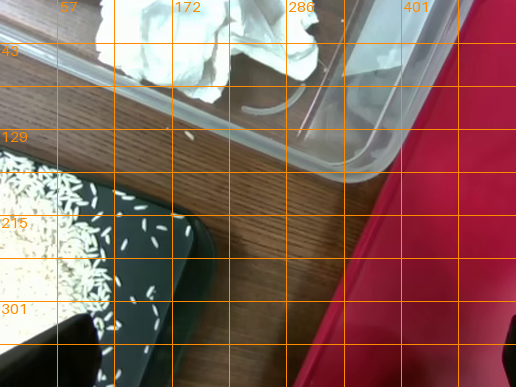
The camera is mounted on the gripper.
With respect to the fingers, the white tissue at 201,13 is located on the left.
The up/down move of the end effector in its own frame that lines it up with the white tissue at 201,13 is 6.1 cm up.
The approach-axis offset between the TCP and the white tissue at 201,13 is 12.4 cm.
